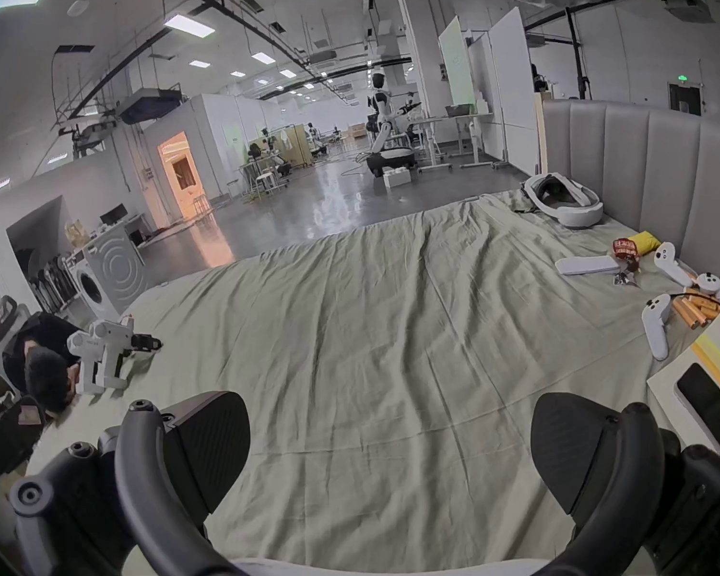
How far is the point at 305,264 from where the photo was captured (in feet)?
2.708

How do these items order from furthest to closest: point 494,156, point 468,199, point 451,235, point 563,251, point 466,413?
point 494,156 > point 468,199 > point 451,235 > point 563,251 > point 466,413

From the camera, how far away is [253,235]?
3.242 m

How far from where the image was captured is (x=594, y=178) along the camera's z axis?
573mm

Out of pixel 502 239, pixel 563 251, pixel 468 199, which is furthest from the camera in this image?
pixel 468 199

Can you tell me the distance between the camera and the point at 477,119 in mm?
3255

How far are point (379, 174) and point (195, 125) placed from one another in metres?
5.113

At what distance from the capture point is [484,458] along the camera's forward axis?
267 millimetres

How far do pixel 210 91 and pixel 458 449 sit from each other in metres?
8.183

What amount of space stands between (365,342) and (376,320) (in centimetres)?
6.2

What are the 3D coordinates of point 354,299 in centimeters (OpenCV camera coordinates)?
(-1.2, 2.5, 60.9)

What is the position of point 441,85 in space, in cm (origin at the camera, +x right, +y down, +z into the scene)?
(147.6, -390.3, 413.8)

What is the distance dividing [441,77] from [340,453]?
5877 mm

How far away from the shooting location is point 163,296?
98.4 cm

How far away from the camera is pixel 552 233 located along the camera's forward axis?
590 millimetres

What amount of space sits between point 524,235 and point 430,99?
5145 millimetres

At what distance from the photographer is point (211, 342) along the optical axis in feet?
2.004

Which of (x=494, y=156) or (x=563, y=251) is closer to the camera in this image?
(x=563, y=251)

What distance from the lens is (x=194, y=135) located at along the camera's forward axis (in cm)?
528.7

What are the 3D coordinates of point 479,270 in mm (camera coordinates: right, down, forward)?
(265, -38, 565)

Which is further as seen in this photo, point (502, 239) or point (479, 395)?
point (502, 239)

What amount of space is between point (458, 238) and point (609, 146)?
0.538m
